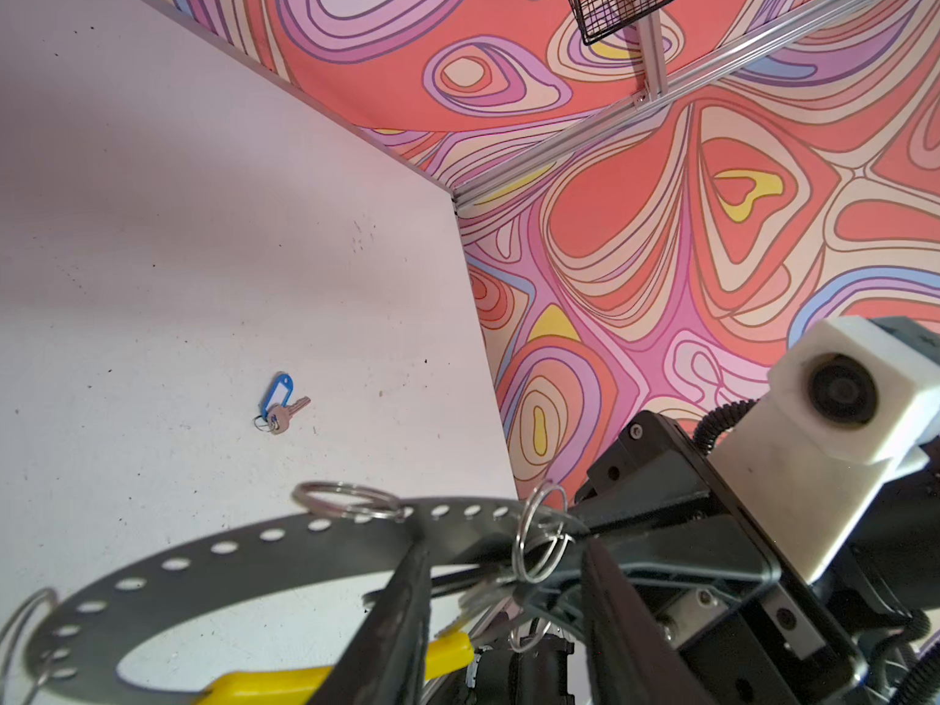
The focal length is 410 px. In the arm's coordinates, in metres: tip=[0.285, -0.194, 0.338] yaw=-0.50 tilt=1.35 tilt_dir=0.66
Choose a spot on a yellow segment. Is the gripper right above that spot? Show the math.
Yellow segment: at (232, 683)
Where the gripper would land: (461, 573)
Gap right in the image ~ -0.009 m
Gap up in the image ~ -0.020 m
Image right, in the arm's axes = (cos(yaw), sin(yaw)) = (cos(-0.50), sin(-0.50)) = (0.878, -0.479)
Image up, in the arm's axes = (-sin(yaw), cos(yaw)) = (0.479, 0.878)
Move = gap right * image right + gap up * image up = -0.009 * (0.878, -0.479) + (-0.020) * (0.479, 0.878) = (-0.017, -0.013) m
Target = tip + move = (0.285, -0.194) + (-0.017, -0.013) = (0.268, -0.207) m
Length of the move = sqrt((-0.017)**2 + (-0.013)**2) = 0.021 m
Lined up (within 0.02 m)? 0.021 >= 0.02, so no
